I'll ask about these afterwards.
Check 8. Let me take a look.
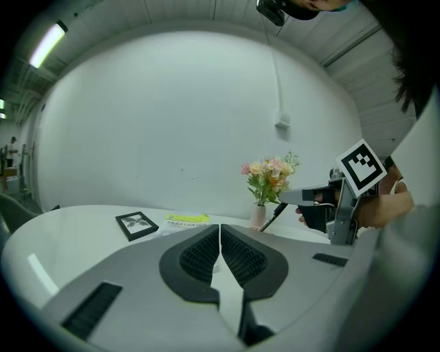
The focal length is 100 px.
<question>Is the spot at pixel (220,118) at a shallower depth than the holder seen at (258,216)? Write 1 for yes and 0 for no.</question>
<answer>0</answer>
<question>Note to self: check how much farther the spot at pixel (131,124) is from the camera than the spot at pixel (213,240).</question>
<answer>about 36.1 cm</answer>
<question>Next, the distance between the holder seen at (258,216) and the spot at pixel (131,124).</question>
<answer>about 80.5 cm</answer>
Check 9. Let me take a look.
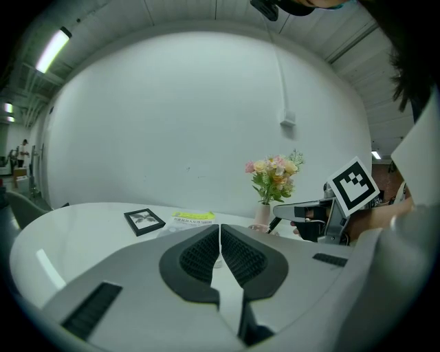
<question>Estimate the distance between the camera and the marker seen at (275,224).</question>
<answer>about 21.1 cm</answer>
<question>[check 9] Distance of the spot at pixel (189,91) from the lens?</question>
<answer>about 49.6 cm</answer>
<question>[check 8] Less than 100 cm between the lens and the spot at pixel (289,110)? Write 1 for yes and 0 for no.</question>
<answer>1</answer>
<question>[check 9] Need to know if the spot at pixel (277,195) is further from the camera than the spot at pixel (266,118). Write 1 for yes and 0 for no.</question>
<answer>0</answer>
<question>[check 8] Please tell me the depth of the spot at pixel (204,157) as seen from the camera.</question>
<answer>about 52.1 cm</answer>
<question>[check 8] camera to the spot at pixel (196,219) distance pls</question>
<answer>about 44.8 cm</answer>
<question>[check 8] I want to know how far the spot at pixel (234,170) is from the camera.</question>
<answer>about 54.5 cm</answer>
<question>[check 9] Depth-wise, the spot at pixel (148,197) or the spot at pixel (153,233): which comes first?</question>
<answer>the spot at pixel (153,233)</answer>
